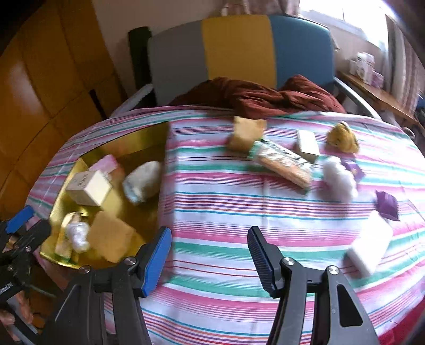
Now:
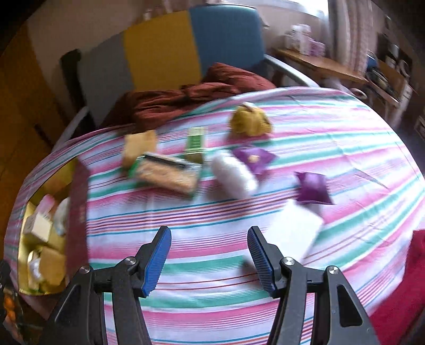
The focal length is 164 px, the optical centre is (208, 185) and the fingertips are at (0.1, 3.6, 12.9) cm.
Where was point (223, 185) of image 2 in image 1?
[332, 188]
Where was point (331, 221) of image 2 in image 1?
[395, 235]
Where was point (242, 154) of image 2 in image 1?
[346, 165]
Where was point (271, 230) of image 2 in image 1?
[362, 232]
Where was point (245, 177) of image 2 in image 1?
[351, 185]
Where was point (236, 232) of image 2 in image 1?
[340, 230]
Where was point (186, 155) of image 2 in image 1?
[303, 152]
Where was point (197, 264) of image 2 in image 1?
[310, 253]
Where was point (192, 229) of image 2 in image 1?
[307, 221]
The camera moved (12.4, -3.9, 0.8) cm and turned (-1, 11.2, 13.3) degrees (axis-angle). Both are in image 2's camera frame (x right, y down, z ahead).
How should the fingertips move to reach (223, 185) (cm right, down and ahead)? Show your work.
Same point in image 1: (332, 188)
Lens distortion: too large to triangulate
Depth by eye ≈ 22.1 cm
Right of the camera = (x − centre x) × depth ÷ focal length = (223 − 208) × 22.1 ÷ 164 = 2.0 cm
Down from the camera = (y − centre y) × depth ÷ focal length = (185 − 185) × 22.1 ÷ 164 = 0.0 cm
From the fingertips = (right, down, depth) − fingertips = (2.0, 0.0, 22.1) − (0.1, 3.6, 12.9) = (1.9, -3.6, 9.2) cm
Between the fingers? no
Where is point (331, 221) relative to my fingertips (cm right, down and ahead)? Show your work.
Same point in image 1: (395, 235)
Lens distortion: too large to triangulate
Depth by eye ≈ 17.7 cm
Right of the camera ≈ 17.2 cm
Down from the camera ≈ 5.1 cm
From the fingertips = (right, down, depth) − fingertips = (17.2, 5.1, 17.7) − (0.1, 3.6, 12.9) = (17.1, 1.5, 4.8) cm
Between the fingers? no
